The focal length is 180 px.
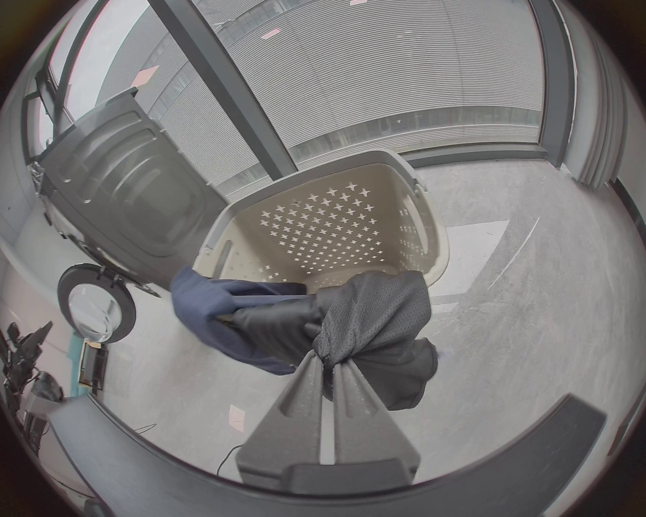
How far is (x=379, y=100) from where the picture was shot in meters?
0.565

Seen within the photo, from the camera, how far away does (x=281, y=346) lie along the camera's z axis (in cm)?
20.5

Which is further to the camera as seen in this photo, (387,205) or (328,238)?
(328,238)

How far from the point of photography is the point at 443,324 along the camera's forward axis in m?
0.369

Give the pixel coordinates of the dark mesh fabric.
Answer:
(378,317)

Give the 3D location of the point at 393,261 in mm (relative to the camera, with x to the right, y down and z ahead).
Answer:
(198, 11, 475)

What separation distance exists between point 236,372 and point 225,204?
2.042ft

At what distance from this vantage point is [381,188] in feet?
0.971

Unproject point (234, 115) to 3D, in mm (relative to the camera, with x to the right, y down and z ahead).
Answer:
(-355, -567, 530)

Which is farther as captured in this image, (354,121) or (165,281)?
(354,121)

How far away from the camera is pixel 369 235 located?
41.7cm

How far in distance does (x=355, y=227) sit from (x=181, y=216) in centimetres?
51.7

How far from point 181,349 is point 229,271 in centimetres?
76.2

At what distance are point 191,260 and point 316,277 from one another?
410 millimetres

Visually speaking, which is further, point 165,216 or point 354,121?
point 354,121

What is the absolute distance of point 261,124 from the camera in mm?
632

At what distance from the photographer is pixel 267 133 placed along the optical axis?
26.45 inches

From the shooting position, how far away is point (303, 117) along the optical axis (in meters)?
0.666
